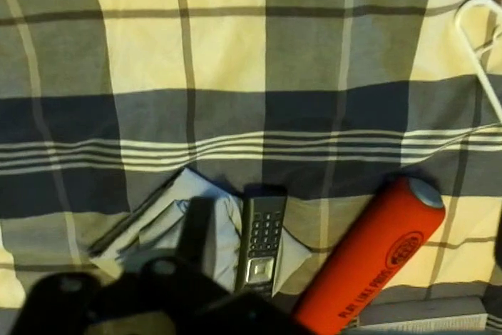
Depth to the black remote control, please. ~60.4 cm.
